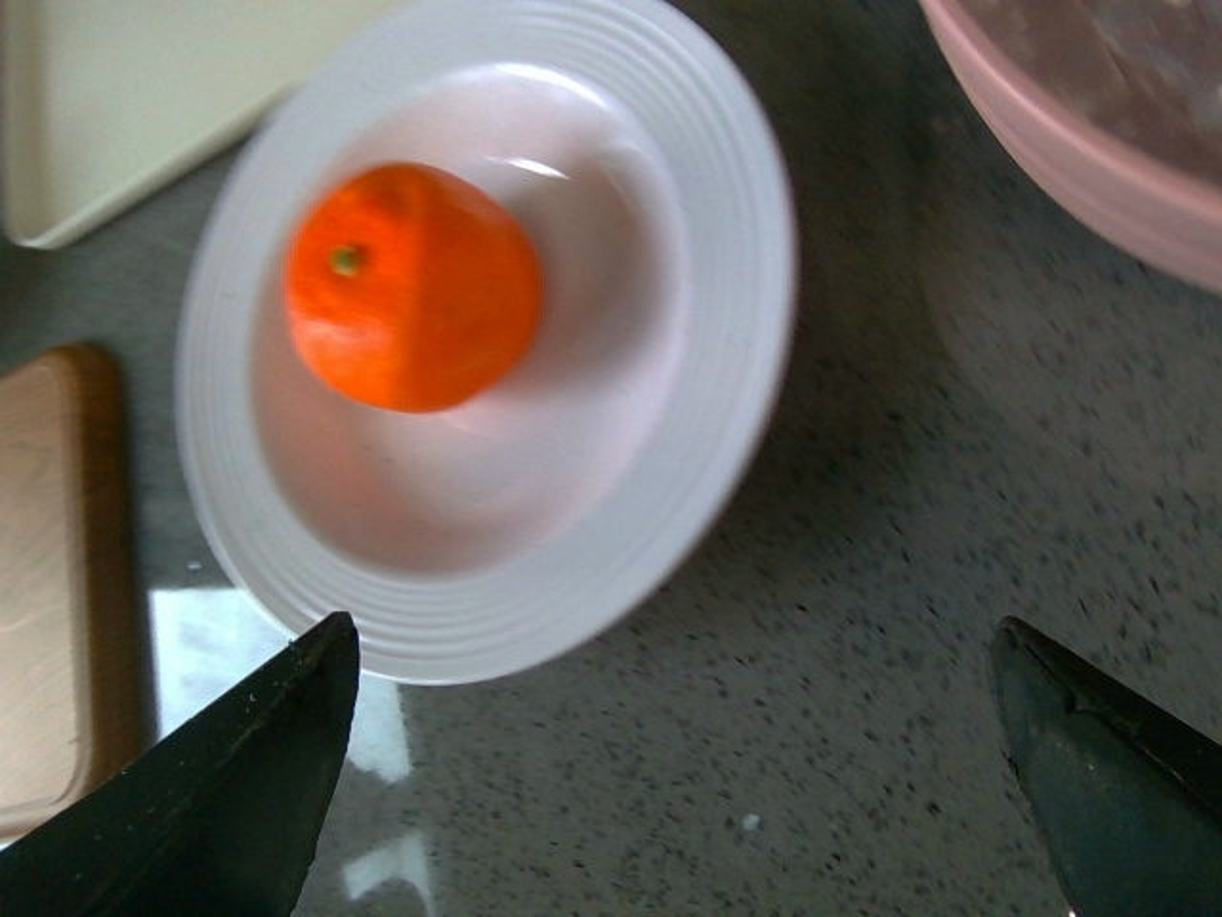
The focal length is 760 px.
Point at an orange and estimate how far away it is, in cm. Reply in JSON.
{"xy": [413, 277], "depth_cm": 20.0}
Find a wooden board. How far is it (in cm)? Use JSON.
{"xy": [69, 682], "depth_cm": 31.6}
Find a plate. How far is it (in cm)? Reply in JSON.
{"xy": [485, 533], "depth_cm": 23.4}
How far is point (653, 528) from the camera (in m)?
0.192
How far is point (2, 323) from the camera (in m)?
0.390
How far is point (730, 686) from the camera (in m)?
0.209
